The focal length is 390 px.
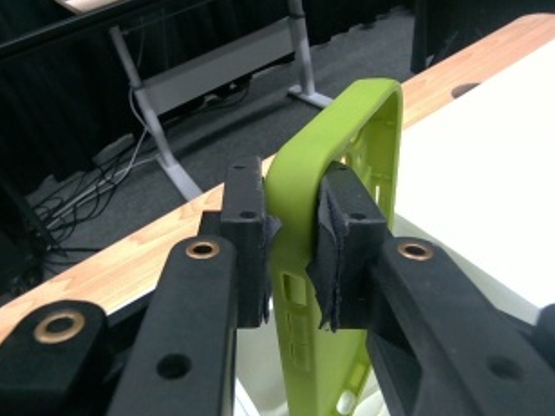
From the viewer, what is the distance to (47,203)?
170.1 centimetres

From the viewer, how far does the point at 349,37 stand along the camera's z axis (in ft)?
7.932

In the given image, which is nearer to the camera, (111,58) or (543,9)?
(543,9)

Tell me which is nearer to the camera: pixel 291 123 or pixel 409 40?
pixel 291 123

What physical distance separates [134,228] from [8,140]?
2.395 feet

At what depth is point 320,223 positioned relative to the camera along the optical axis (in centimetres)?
9.1

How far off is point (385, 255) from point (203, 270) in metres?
0.035

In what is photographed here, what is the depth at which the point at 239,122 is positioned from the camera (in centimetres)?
188.8

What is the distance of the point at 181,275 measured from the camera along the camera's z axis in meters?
0.068

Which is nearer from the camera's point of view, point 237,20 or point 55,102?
point 55,102

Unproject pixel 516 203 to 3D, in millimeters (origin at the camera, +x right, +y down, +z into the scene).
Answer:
(175, -3, 294)

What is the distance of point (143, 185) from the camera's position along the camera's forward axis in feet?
5.475

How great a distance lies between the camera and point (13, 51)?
0.750 metres

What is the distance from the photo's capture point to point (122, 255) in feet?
1.173

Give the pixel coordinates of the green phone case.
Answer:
(348, 145)

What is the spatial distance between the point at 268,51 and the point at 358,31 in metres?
0.984

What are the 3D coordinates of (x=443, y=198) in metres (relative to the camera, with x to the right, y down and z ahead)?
(0.129, -0.008, 0.312)

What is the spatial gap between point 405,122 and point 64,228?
4.935 ft
